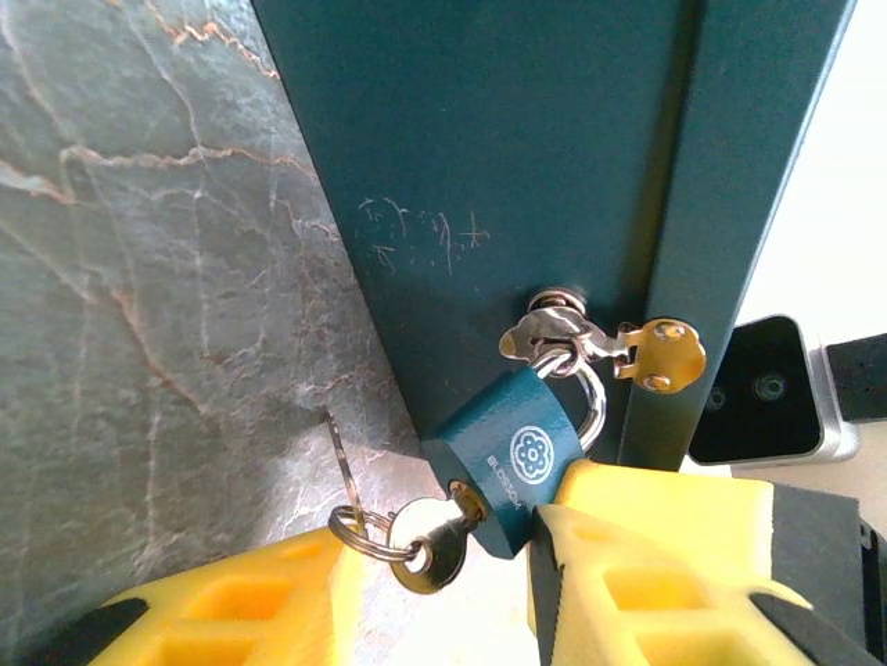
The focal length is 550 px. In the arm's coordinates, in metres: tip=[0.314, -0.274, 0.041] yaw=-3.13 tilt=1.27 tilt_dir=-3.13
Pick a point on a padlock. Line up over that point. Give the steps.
Padlock: pixel (506, 465)
Where the gripper would land: (443, 536)
Error right in the picture: about 0.008 m
Error up in the picture: about 0.012 m
Picture right, in the arm's axes = (cos(yaw), sin(yaw)) = (cos(-3.13), sin(-3.13)) = (-1.000, -0.012)
Picture up, in the arm's axes = (-sin(yaw), cos(yaw)) = (0.012, -1.000)
Move = error right * picture right + error up * picture up = 0.008 * (-1.000, -0.012) + 0.012 * (0.012, -1.000) = (-0.008, -0.012) m
Target = tip + move = (0.314, -0.274) + (-0.008, -0.012) = (0.306, -0.286) m
Length of the move = sqrt((-0.008)^2 + (-0.012)^2) = 0.014 m
Lined up to begin with (within 0.02 m)? 0.014 < 0.02, so yes
